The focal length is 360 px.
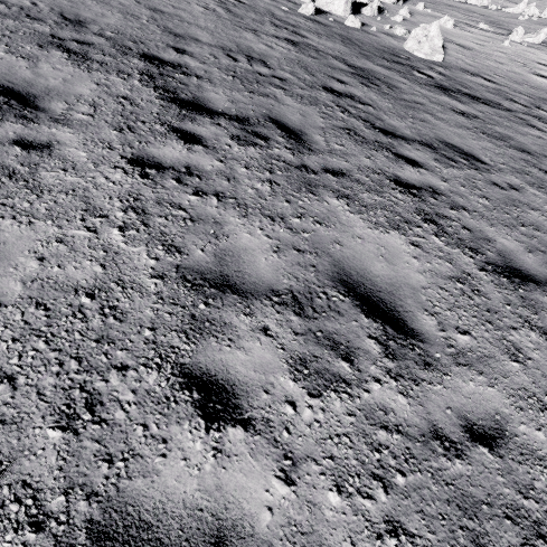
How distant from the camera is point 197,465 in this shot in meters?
2.50

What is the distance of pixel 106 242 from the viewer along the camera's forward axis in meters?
3.69

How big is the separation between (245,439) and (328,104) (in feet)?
24.1

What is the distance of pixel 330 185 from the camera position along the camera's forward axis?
5387 mm

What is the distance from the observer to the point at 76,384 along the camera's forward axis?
8.91 feet

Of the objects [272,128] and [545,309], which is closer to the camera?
[545,309]

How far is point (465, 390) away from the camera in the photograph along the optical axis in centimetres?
331

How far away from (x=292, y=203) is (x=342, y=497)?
3413 mm

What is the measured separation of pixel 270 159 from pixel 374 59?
366 inches

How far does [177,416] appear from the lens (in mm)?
2690

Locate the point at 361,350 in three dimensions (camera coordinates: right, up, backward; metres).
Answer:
(0.85, -0.72, -3.39)

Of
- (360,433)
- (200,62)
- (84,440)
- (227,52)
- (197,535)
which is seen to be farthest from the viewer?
(227,52)

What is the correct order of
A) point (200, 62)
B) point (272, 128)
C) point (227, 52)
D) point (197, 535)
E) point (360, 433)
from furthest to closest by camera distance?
point (227, 52) → point (200, 62) → point (272, 128) → point (360, 433) → point (197, 535)

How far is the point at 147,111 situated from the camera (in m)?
5.76

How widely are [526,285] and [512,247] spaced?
0.86 m

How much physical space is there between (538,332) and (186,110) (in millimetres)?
6149

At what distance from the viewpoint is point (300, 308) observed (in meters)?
3.60

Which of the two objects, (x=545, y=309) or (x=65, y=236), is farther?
(x=545, y=309)

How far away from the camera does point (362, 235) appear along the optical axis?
466cm

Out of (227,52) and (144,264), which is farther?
(227,52)

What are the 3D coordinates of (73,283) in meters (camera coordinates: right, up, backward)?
(-1.74, -0.07, -3.28)

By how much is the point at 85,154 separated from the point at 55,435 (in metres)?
3.45

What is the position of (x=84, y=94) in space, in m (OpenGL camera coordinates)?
(-2.95, 2.83, -5.70)
